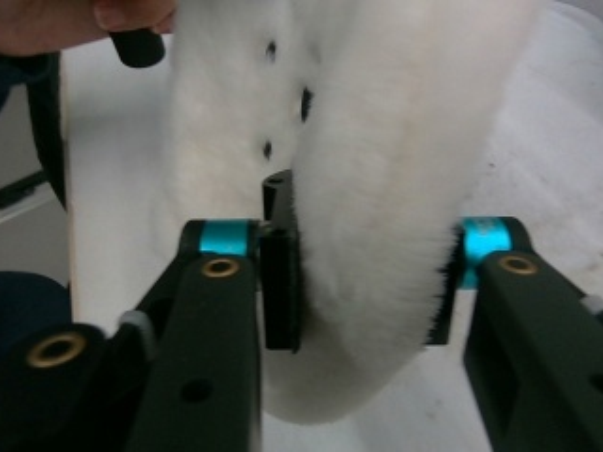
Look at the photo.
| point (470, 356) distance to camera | 3.1 in |
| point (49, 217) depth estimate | 47.1 in |
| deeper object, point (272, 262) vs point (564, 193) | Point (564, 193) |
